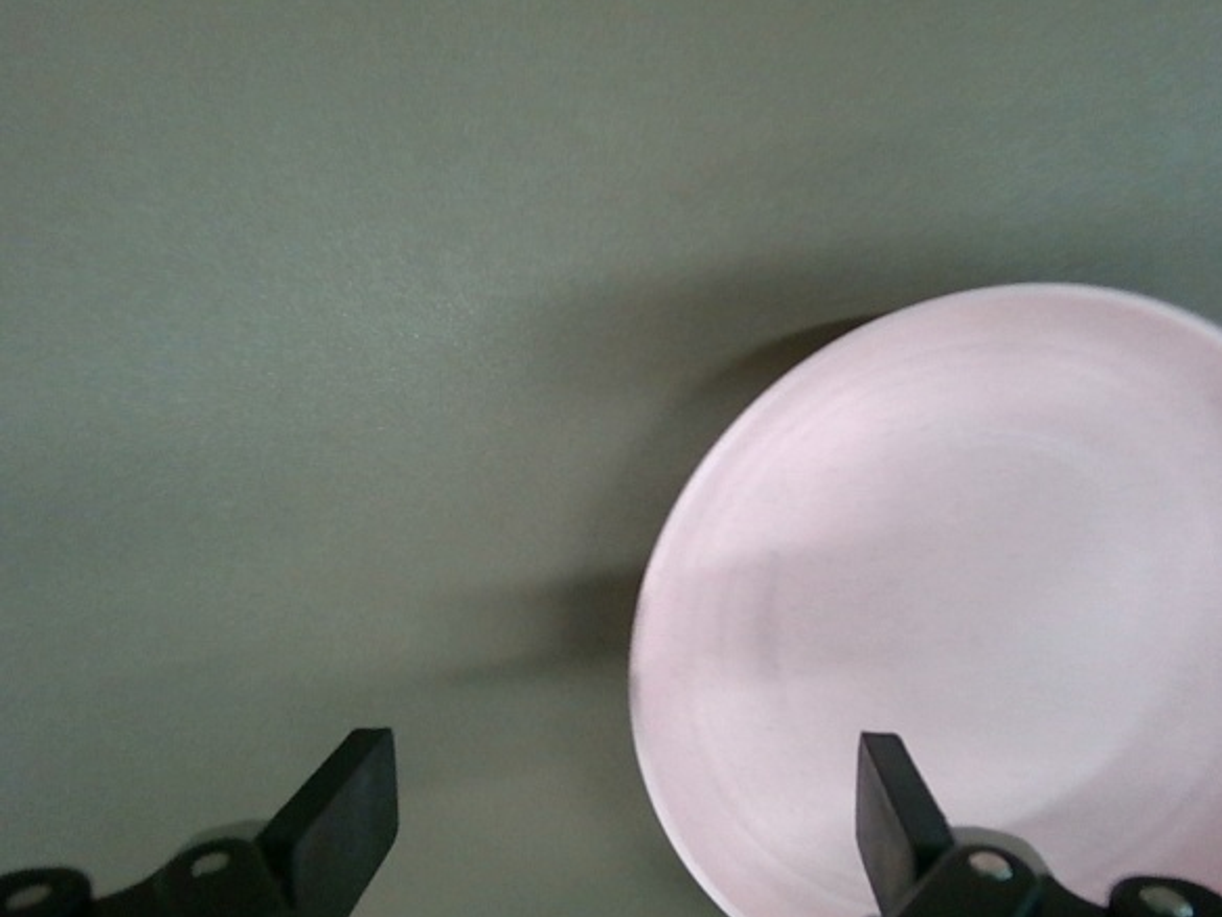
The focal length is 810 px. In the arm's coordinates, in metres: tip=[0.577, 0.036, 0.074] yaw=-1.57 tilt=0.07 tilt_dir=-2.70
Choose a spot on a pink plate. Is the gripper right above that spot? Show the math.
Pink plate: at (1020, 530)
Where the gripper would land: (631, 681)
Error right in the picture ~ 0.111 m
Error up in the picture ~ 0.034 m
Picture right, in the arm's axes = (cos(yaw), sin(yaw)) = (cos(-1.57), sin(-1.57)) = (0.001, -1.000)
Picture up, in the arm's axes = (-sin(yaw), cos(yaw)) = (1.000, 0.001)
Move = error right * picture right + error up * picture up = 0.111 * (0.001, -1.000) + 0.034 * (1.000, 0.001) = (0.034, -0.111) m
Goal = tip + move = (0.577, 0.036) + (0.034, -0.111) = (0.611, -0.075) m
Distance to move = sqrt(0.034**2 + (-0.111)**2) = 0.116 m
Lined up (within 0.02 m)? 0.116 >= 0.02, so no
